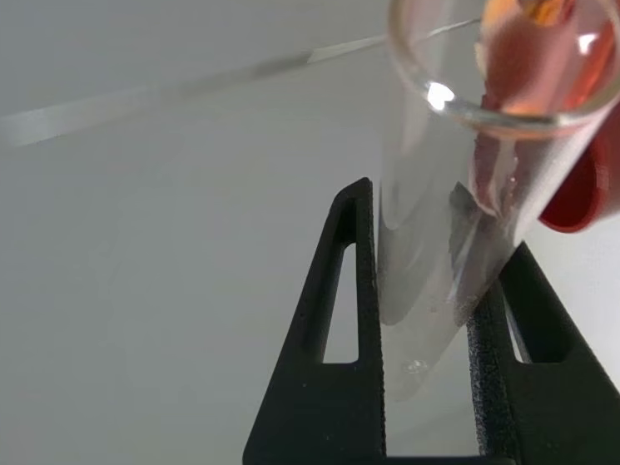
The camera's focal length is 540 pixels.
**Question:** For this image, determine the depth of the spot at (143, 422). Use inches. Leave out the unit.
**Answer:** 19.6

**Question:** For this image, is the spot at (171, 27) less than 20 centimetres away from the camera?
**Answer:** no

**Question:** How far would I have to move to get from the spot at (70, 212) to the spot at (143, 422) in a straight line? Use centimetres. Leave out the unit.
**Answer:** 20.4

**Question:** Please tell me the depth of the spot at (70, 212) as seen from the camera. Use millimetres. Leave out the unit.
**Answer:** 409

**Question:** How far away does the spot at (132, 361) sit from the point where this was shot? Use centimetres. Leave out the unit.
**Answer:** 46.9

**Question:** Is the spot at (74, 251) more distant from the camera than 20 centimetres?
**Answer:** yes

